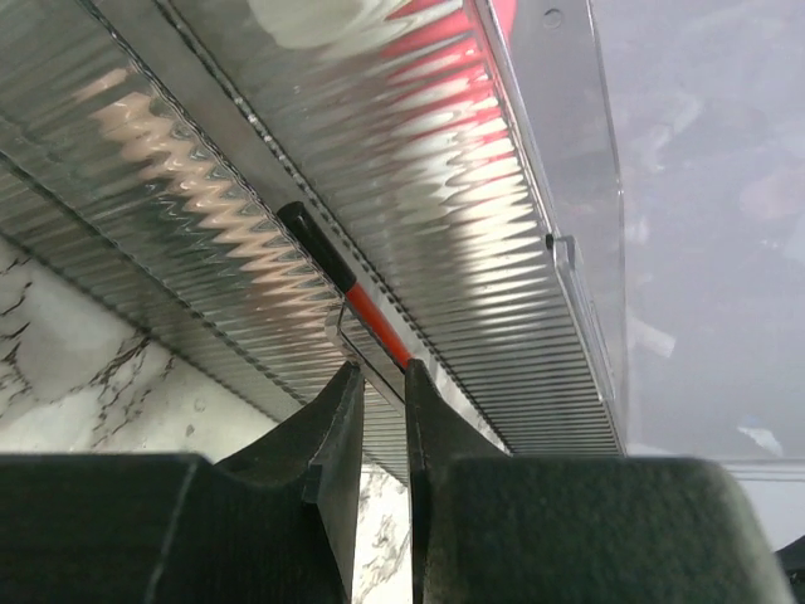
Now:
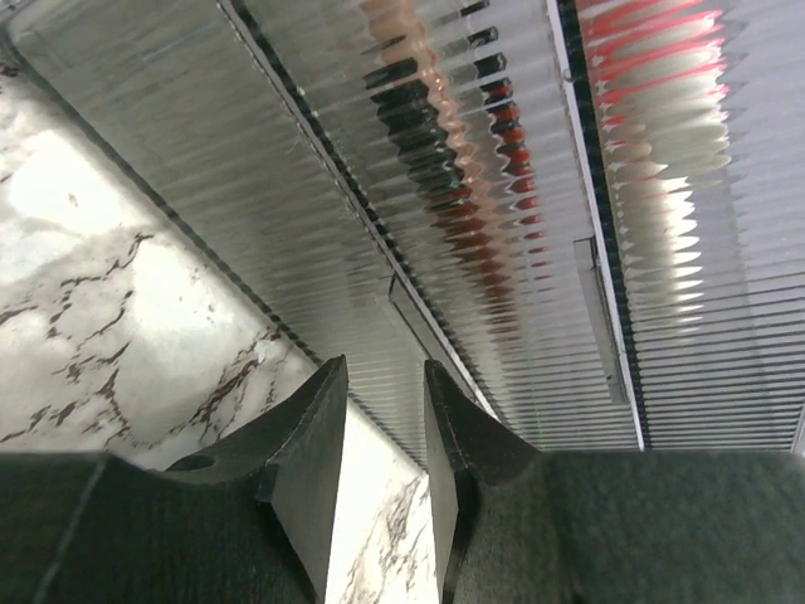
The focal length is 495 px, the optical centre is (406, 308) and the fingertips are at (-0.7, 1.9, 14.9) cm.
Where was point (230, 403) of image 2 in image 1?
[128, 369]
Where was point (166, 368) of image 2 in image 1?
[65, 342]
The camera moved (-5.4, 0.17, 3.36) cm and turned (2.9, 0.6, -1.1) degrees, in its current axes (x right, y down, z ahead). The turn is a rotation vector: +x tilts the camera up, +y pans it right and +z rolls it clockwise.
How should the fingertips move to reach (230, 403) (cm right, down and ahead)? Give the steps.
Same point in image 1: (128, 369)
Lens distortion: small
With the camera's turn undone = (128, 369) rotated by (-2.9, -0.6, 1.1) degrees = (118, 390)
Parallax in x = 118 - 230 = -112 px
Pixels from centre = 118 - 406 = -288 px
Depth = (focal length * move right - pixels from centre * move ahead) / parallax = (495 * (-5.4) - (-288) * 3.36) / (-112) = (-2673 - (-967.68)) / (-112) = -1705.32 / (-112) = 15.2 cm
Right of the camera = (x - centre x) * depth / focal length = (230 - 406) * 15.2 / 495 = -5.4 cm
Down from the camera = (y - centre y) * depth / focal length = (403 - 308) * 15.2 / 495 = 2.9 cm
From the fingertips = (right, down, depth) - fingertips = (-5.4, 2.9, 15.2) - (-0.7, 1.9, 14.9) = (-4.7, 1.0, 0.3) cm
Is that point where the fingertips would close? maybe
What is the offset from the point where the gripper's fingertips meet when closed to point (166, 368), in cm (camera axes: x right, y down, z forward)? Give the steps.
Same point in image 1: (65, 342)
Lens distortion: small
With the camera's turn undone = (65, 342) rotated by (-2.9, -0.6, 1.1) degrees = (55, 361)
Parallax in x = 55 - 166 = -111 px
Pixels from centre = 55 - 406 = -351 px
Depth = (focal length * move right - pixels from centre * move ahead) / parallax = (495 * (-5.4) - (-351) * 3.36) / (-111) = (-2673 - (-1179.36)) / (-111) = -1493.64 / (-111) = 13.5 cm
Right of the camera = (x - centre x) * depth / focal length = (166 - 406) * 13.5 / 495 = -6.5 cm
Down from the camera = (y - centre y) * depth / focal length = (368 - 308) * 13.5 / 495 = 1.6 cm
From the fingertips = (right, down, depth) - fingertips = (-6.5, 1.6, 13.5) - (-0.7, 1.9, 14.9) = (-5.8, -0.3, -1.4) cm
Is that point where the fingertips would close? no
